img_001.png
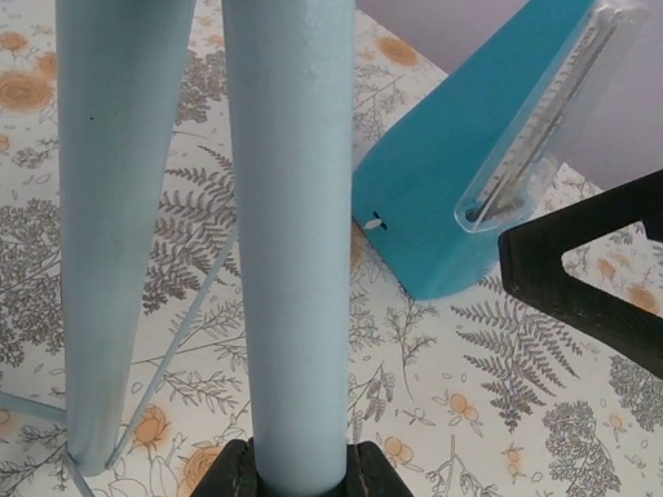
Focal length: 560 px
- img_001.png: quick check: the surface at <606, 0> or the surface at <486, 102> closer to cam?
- That would be the surface at <606, 0>.
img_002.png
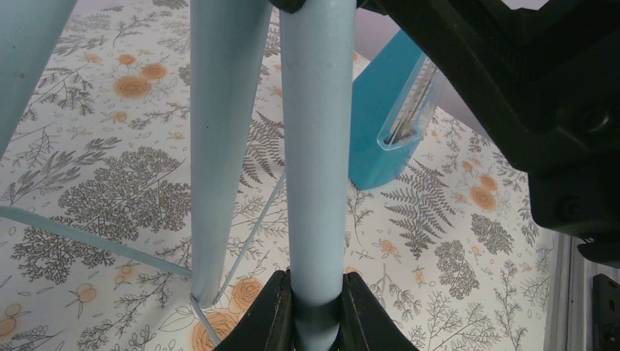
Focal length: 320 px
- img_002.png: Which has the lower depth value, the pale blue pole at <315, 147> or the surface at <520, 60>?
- The pale blue pole at <315, 147> is nearer.
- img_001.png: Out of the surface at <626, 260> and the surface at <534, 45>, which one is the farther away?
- That would be the surface at <626, 260>.
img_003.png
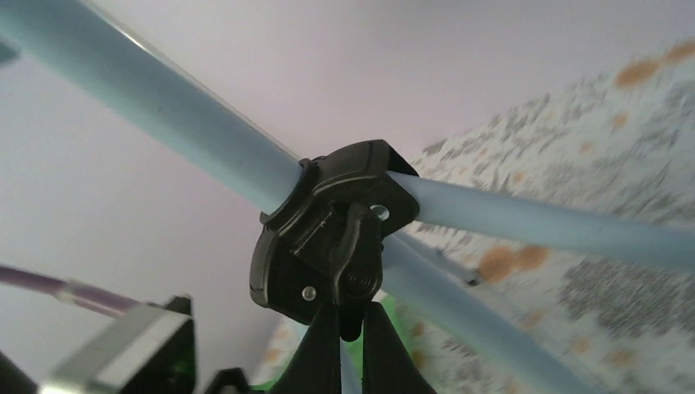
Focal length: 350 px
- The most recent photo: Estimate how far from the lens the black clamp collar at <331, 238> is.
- Somewhere near 11.1 centimetres.
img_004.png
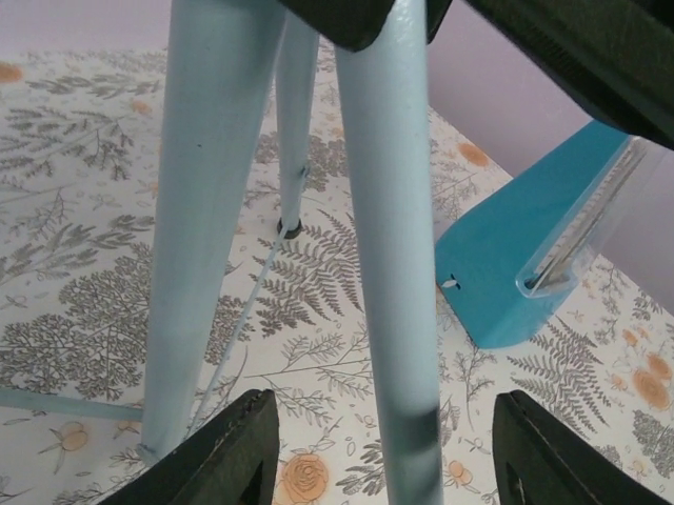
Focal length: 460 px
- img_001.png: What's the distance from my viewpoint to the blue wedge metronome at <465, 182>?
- Its depth is about 33.8 centimetres.
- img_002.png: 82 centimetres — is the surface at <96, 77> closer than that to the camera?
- Yes
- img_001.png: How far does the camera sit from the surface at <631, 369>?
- I'd estimate 42.2 centimetres.
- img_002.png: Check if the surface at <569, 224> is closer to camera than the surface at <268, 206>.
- Yes
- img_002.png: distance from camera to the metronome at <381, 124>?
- It's roughly 33.9 centimetres from the lens.
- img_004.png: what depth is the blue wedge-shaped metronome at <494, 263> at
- It's about 35.5 centimetres away.
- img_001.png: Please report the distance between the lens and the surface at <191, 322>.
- Estimated at 31.3 centimetres.
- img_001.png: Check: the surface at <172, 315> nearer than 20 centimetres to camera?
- No
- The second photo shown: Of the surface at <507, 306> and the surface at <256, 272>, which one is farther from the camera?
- The more distant is the surface at <507, 306>.
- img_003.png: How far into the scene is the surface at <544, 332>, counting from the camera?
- Around 30.7 centimetres.
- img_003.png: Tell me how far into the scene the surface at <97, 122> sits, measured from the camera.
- Maybe 65.4 centimetres.
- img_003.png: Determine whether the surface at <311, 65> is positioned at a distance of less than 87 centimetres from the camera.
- Yes
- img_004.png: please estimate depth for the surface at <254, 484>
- 8.2 centimetres.
